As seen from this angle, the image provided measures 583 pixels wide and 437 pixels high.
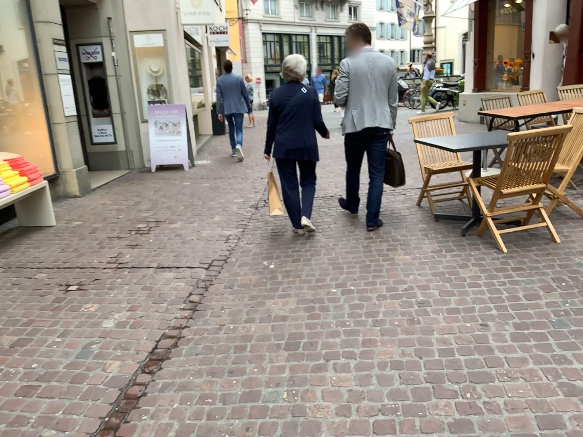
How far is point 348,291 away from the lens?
332 centimetres

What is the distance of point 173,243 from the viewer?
15.2ft

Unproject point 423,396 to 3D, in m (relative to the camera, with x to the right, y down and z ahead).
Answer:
(0.62, 0.80, 2.19)

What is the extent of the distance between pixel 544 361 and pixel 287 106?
2780 millimetres

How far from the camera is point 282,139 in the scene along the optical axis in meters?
4.25

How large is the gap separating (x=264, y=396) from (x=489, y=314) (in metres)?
1.40

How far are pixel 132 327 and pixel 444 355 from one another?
189 centimetres

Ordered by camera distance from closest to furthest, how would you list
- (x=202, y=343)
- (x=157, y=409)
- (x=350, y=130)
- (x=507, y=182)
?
(x=157, y=409), (x=202, y=343), (x=507, y=182), (x=350, y=130)

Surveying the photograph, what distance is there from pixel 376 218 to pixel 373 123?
868 millimetres

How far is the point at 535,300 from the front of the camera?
290cm

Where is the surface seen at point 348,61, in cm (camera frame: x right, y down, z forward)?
(54, -137, 424)

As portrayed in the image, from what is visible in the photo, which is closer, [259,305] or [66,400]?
[66,400]

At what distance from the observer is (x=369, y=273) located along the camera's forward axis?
359 centimetres

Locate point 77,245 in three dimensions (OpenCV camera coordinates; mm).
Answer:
(-2018, 262, 4699)

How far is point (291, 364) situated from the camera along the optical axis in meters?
2.55

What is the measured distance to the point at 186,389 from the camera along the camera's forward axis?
2.46 meters

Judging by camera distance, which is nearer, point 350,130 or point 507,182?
point 507,182

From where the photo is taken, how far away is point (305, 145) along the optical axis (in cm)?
425

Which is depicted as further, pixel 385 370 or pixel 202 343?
pixel 202 343

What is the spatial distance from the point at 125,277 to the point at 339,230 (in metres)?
1.97

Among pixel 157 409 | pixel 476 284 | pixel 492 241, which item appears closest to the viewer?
pixel 157 409

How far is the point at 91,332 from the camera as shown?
306cm

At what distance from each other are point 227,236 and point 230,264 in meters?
0.73
